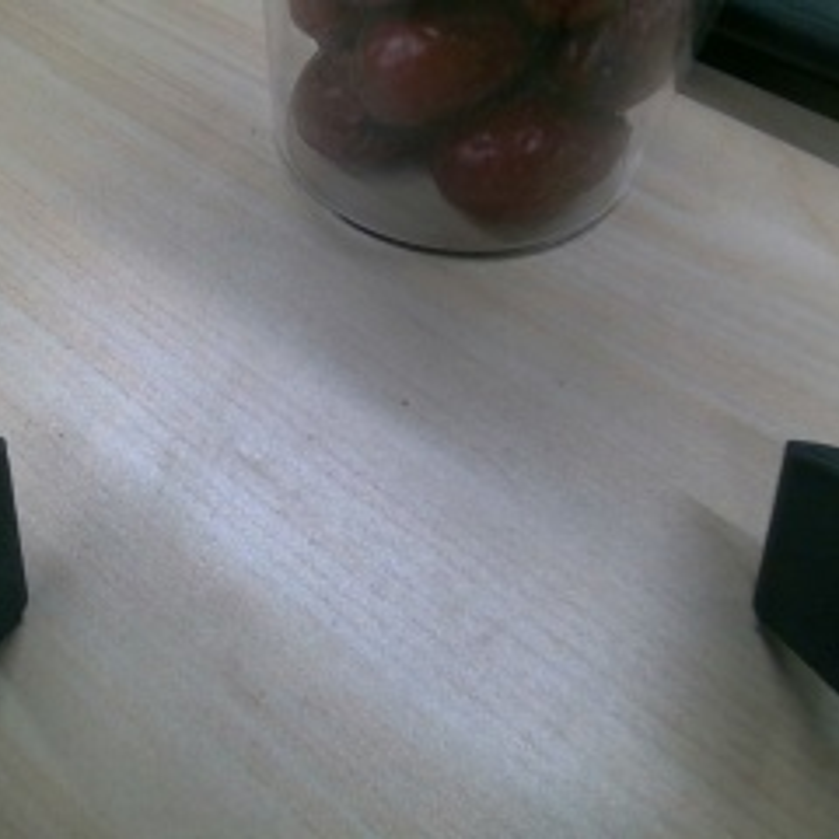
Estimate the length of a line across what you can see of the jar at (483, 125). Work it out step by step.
True size ~ 5.7 cm
Edges: (277, 125), (651, 125)
Size in pixels = 651 - 277 = 374 px
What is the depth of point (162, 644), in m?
0.094
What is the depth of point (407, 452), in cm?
10.6
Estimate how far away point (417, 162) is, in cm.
10.8
